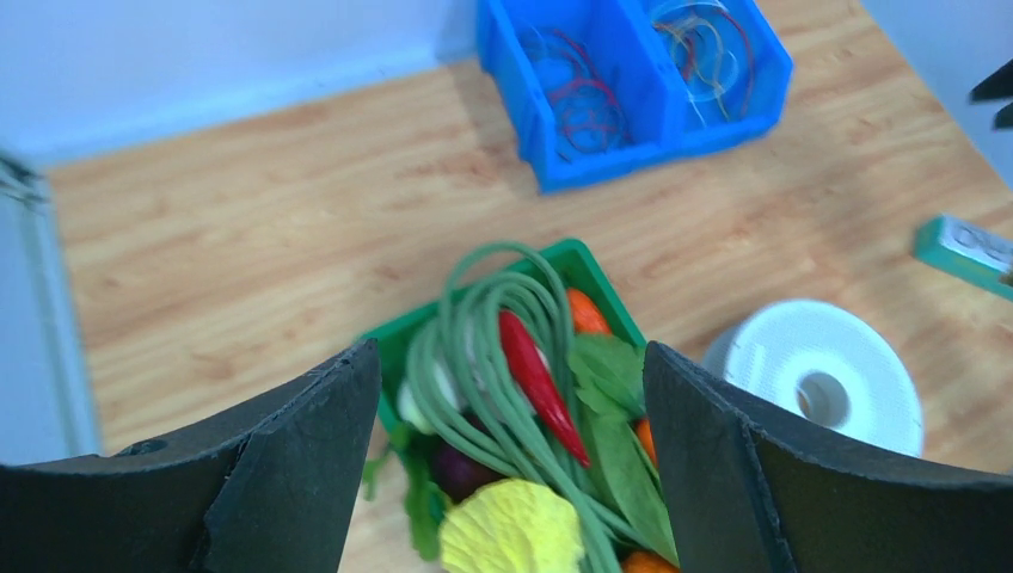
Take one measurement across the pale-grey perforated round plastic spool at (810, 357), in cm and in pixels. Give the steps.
Physical size ≈ 19.3 cm
Opposite edges: (739, 324), (920, 408)
Size in pixels = √((920 - 739)² + (408 - 324)²) = 200 px
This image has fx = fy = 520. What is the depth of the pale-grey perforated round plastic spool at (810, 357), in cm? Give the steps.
Distance from the camera = focal length · physical size / size in pixels = 520 · 19.3 / 200 = 50.2 cm
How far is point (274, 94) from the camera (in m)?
0.594
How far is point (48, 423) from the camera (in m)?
0.451
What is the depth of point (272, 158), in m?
0.573
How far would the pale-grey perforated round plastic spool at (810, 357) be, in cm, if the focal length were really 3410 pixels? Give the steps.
Distance from the camera = focal length · physical size / size in pixels = 3410 · 19.3 / 200 = 329.1 cm
